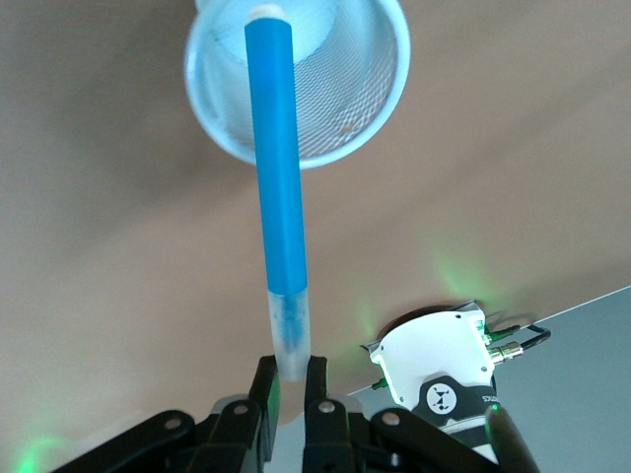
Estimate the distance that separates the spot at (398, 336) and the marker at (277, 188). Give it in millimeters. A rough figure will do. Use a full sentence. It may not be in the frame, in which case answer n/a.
As the crow flies, the spot at (398, 336) to the marker at (277, 188) is 471 mm.
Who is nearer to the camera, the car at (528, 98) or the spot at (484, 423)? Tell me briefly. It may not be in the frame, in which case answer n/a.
n/a
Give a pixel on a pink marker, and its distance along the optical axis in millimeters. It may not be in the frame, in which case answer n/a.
n/a
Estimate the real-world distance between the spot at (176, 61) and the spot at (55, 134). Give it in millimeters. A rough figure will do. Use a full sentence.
The vector from the spot at (176, 61) to the spot at (55, 134) has a length of 98 mm.
